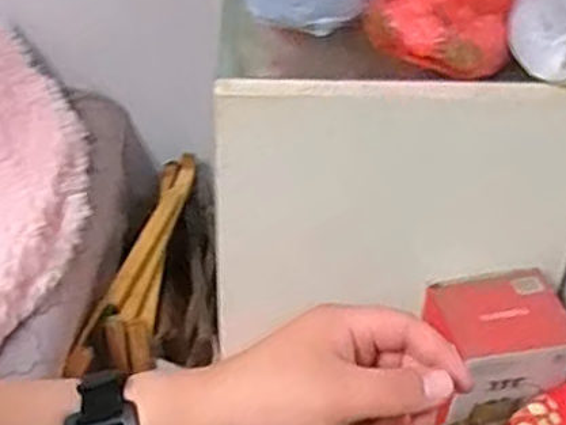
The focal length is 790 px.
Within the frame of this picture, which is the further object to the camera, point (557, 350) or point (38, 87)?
point (38, 87)

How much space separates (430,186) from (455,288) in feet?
0.495

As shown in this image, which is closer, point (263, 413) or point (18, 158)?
point (263, 413)

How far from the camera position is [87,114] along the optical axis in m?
1.695

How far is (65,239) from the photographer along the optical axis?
136.4cm

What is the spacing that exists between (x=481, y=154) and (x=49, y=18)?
99.9 cm

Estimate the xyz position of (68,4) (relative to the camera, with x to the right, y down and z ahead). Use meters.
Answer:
(-0.439, -0.425, 1.562)

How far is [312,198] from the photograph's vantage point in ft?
3.586

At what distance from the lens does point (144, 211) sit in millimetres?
1710

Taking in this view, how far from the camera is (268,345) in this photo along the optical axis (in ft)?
1.360

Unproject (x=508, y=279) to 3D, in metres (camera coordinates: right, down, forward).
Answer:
(0.316, 0.092, 1.137)

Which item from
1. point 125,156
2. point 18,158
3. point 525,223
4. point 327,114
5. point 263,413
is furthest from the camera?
point 125,156

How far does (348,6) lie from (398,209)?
0.958 feet

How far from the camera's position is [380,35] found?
40.44 inches

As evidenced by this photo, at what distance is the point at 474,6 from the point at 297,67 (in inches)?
9.87

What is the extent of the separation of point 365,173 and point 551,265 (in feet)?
0.994

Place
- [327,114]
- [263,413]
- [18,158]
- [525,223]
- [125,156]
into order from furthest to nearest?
[125,156]
[18,158]
[525,223]
[327,114]
[263,413]

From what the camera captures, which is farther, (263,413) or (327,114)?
(327,114)

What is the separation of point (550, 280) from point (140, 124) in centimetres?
103.7

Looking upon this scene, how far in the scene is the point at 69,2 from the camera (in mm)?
1554

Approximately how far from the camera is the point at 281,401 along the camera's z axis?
15.64 inches

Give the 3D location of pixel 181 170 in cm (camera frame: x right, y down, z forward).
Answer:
(-23.7, -9.8, 181.9)

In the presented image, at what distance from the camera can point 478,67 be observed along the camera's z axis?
97.2 centimetres
